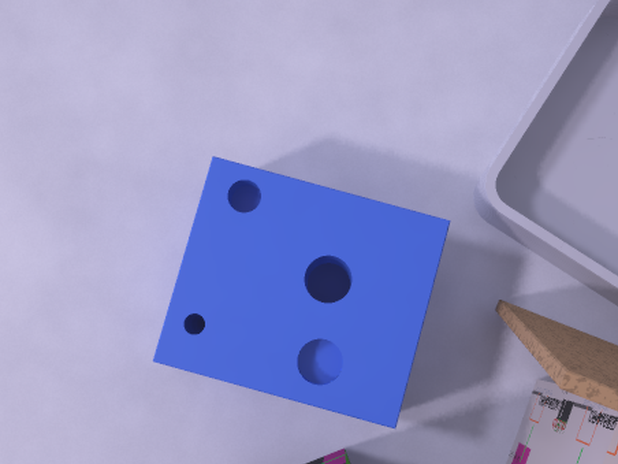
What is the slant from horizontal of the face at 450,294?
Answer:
0 degrees.
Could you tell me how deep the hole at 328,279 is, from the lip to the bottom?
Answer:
3.1 centimetres.
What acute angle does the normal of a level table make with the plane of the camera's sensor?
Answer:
82 degrees.
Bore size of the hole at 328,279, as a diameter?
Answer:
1.7 centimetres.
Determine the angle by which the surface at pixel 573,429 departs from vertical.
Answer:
0 degrees.
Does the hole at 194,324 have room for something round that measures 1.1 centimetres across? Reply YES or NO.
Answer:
NO.
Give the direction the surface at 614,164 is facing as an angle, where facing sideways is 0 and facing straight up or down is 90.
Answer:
90 degrees.
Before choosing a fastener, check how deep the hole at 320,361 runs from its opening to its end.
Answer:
0.7 centimetres.
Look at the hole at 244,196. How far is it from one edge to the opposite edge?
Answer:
1.2 centimetres.
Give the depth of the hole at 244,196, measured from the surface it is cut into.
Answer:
1.2 centimetres.
